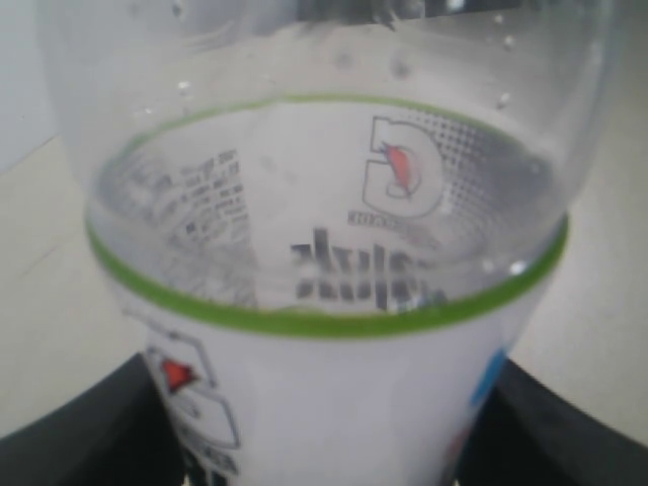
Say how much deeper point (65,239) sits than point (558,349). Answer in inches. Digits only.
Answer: 4.8
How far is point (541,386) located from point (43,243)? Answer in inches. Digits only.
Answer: 12.2
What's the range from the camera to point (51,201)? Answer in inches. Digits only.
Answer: 14.1
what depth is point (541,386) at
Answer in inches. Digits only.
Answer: 3.5
